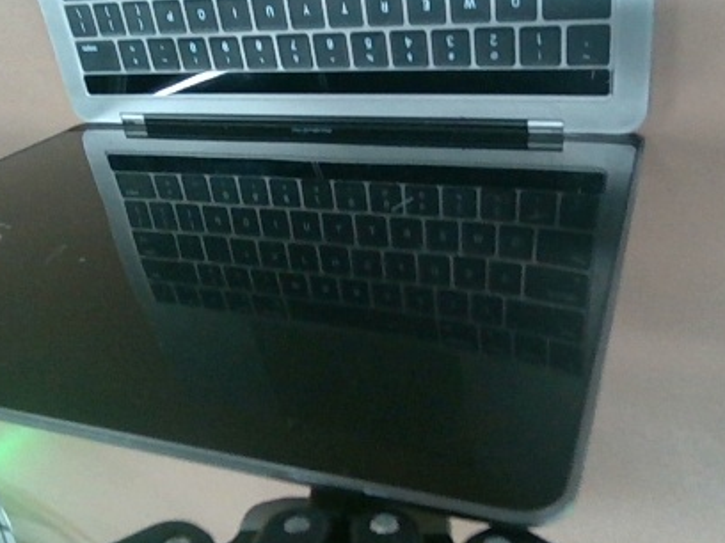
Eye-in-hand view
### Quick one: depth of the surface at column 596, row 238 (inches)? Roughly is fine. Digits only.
8

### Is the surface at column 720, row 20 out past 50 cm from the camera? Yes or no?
no

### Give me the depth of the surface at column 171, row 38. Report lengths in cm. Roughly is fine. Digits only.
34

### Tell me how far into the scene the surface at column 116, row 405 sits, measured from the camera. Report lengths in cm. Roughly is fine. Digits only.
16

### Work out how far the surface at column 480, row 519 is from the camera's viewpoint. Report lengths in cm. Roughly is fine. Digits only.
12

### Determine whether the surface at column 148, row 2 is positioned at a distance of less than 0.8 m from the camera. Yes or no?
yes

